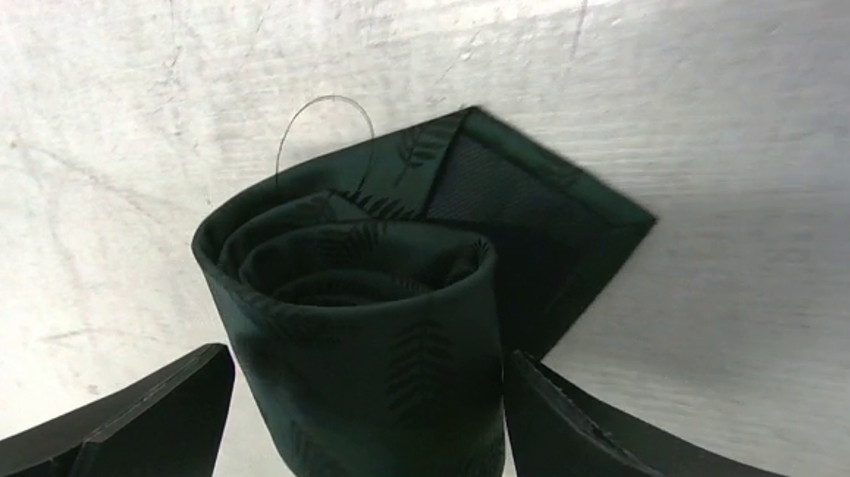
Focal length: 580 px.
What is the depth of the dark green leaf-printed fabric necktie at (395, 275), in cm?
15.5
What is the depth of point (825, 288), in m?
0.136
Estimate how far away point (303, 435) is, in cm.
14.2
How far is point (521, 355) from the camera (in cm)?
13.7
